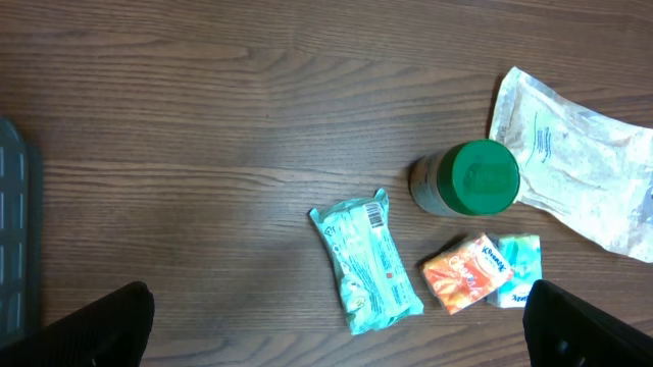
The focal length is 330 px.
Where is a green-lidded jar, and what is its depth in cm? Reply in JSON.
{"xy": [469, 178], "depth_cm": 27.7}
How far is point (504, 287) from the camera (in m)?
0.339
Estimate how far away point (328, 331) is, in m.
0.327
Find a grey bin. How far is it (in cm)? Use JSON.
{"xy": [15, 234], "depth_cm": 25.2}
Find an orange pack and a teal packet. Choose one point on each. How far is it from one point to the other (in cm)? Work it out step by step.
Orange pack: at (464, 272), depth ≈ 32.5 cm
Teal packet: at (364, 261), depth ≈ 31.6 cm
Difference in the image plane ≈ 10.0 cm
Depth difference = 32.5 - 31.6 = 0.9 cm
Distance = √(difference in the image plane² + depth difference²) = √(10.0² + 0.9²) = 10.0 cm
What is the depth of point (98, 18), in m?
0.311
